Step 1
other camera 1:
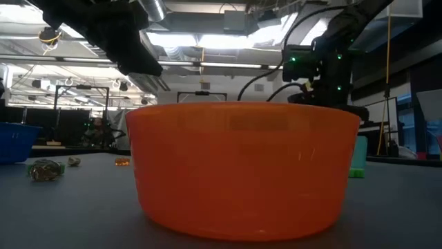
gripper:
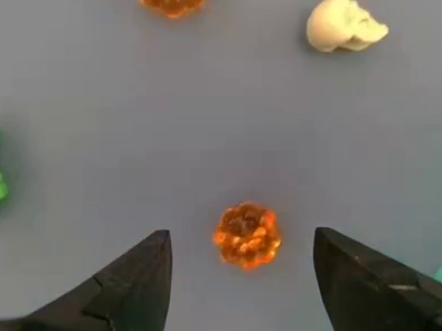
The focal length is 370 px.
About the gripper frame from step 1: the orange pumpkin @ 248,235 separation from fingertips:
2 cm
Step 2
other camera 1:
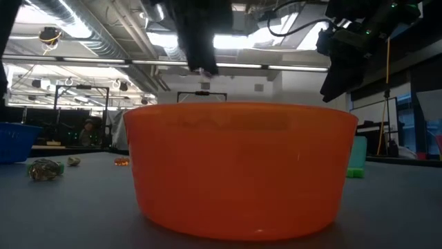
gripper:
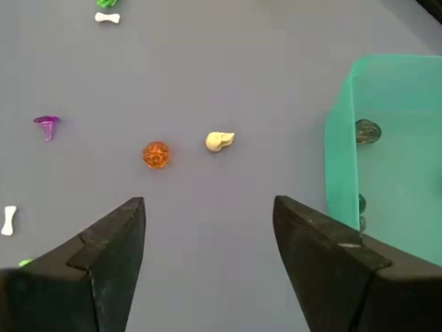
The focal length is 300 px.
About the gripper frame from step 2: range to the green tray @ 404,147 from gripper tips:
22 cm
